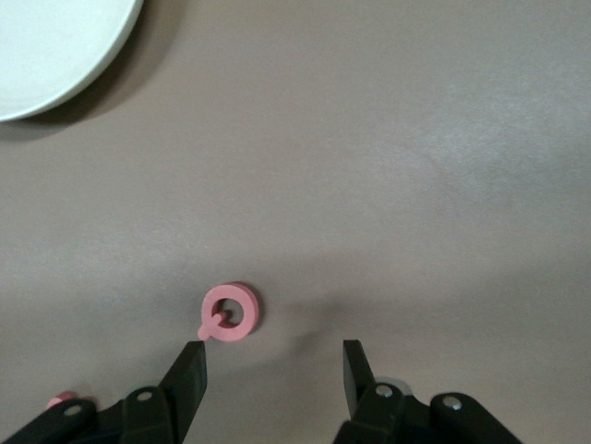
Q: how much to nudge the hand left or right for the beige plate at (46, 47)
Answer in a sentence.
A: The off-center distance of the beige plate at (46, 47) from the gripper centerline is 0.147 metres left.
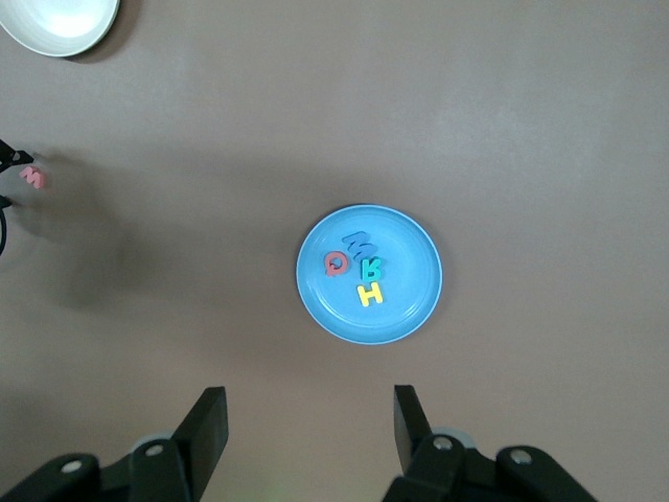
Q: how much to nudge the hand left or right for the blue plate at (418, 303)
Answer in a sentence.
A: The off-center distance of the blue plate at (418, 303) from the gripper centerline is 0.127 metres right.
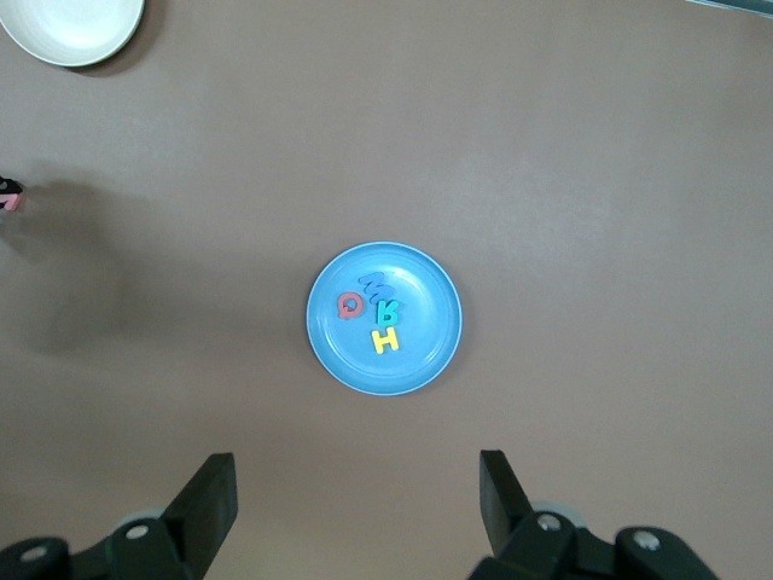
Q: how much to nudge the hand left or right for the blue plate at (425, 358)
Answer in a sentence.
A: The off-center distance of the blue plate at (425, 358) from the gripper centerline is 0.062 metres right.
